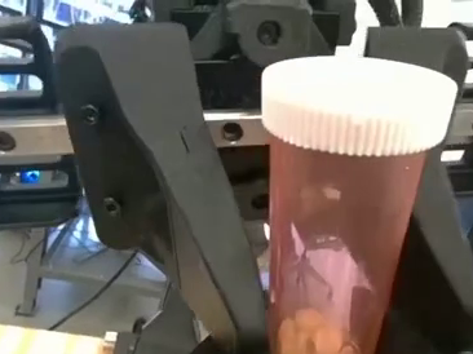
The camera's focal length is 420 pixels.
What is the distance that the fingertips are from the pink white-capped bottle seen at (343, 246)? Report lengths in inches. 1.8 inches
